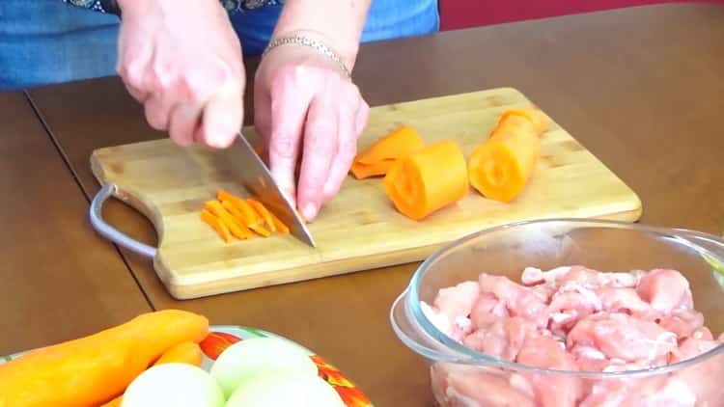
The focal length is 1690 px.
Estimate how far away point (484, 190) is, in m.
1.355
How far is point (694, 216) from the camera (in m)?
1.311
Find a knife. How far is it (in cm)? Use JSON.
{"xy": [264, 186], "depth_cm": 133.5}
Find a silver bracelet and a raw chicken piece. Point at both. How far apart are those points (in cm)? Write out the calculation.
Silver bracelet: pixel (308, 43), depth ~ 142.4 cm
Raw chicken piece: pixel (623, 337), depth ~ 104.0 cm
Difference across the image ~ 29.9 cm
Depth difference = 142.4 - 104.0 = 38.4 cm
Distance = sqrt(difference across the image**2 + depth difference**2) = sqrt(29.9**2 + 38.4**2) = 48.7 cm
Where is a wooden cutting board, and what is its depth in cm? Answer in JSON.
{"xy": [353, 207], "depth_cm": 134.1}
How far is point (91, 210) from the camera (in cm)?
133.1
